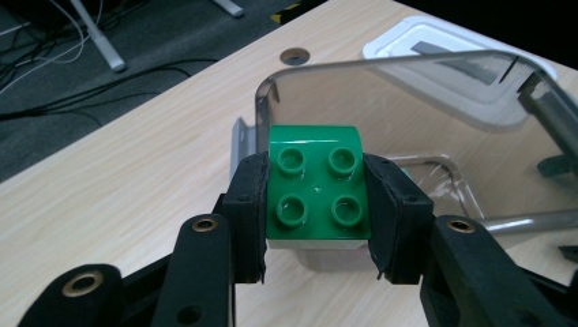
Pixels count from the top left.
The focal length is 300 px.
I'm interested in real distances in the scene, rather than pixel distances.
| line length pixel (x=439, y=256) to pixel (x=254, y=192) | 0.048 meters. |
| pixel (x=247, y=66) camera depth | 0.480 meters. |
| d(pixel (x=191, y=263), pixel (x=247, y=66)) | 0.460 meters. |
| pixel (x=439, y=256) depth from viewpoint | 0.067 meters. |
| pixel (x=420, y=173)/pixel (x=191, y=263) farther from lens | Pixel (x=420, y=173). |
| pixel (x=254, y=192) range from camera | 0.080 meters. |
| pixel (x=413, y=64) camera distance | 0.265 meters. |
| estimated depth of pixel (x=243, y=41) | 1.608 meters. |
